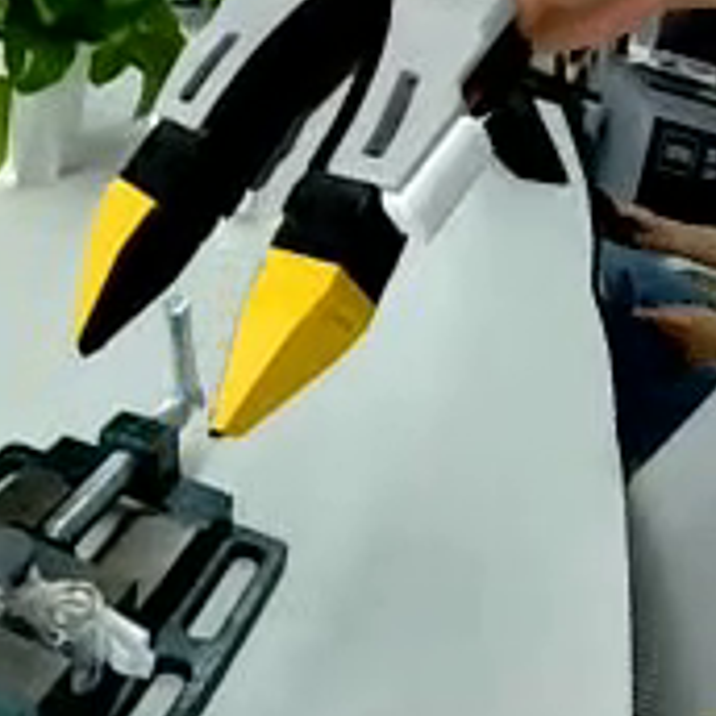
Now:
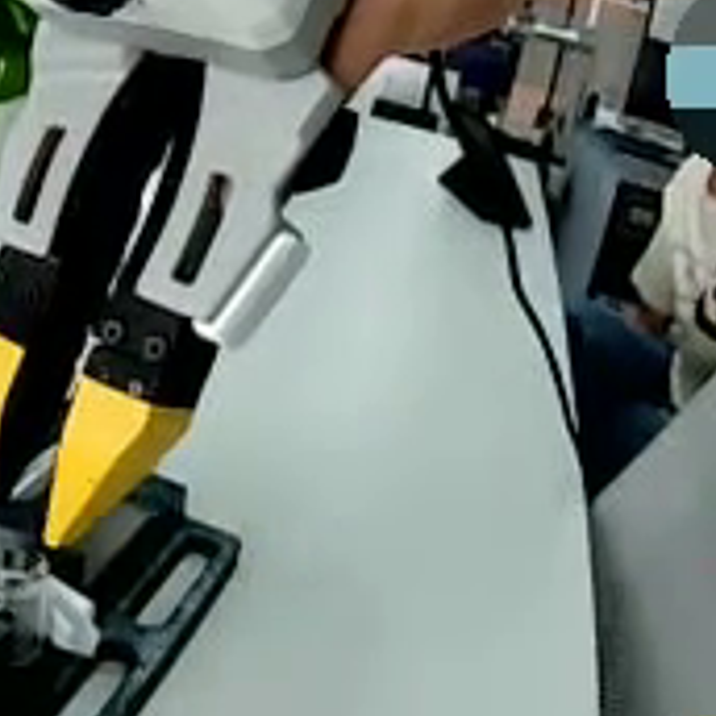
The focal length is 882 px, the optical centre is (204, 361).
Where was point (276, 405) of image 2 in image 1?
[318, 395]
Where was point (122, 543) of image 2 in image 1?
[173, 559]
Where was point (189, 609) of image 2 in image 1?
[239, 618]
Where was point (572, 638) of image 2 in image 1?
[608, 626]
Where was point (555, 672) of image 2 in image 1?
[591, 661]
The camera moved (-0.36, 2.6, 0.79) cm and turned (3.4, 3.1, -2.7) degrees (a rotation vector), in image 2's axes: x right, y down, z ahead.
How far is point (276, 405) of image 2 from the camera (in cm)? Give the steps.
Match in image 1: (318, 395)
Lens distortion: small
With the camera's turn undone = (318, 395) rotated by (-3.4, -3.1, 2.7) degrees = (267, 451)
Parallax in y = 451 - 405 = 46 px
Pixels from centre = 451 - 361 = 90 px
Depth = (focal length * move down - pixels from centre * move ahead) / parallax = (882 * 2.6 - 90 * 0.79) / 46 = (2293.2 - 71.1) / 46 = 2222.1 / 46 = 48.3 cm
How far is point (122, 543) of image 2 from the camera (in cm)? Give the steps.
Match in image 1: (173, 559)
Lens distortion: small
With the camera's turn undone = (173, 559) rotated by (-3.4, -3.1, 2.7) degrees = (114, 613)
Parallax in y = 613 - 543 = 70 px
Pixels from centre = 613 - 361 = 252 px
Depth = (focal length * move down - pixels from centre * move ahead) / parallax = (882 * 2.6 - 252 * 0.79) / 70 = (2293.2 - 199.08) / 70 = 2094.12 / 70 = 29.9 cm
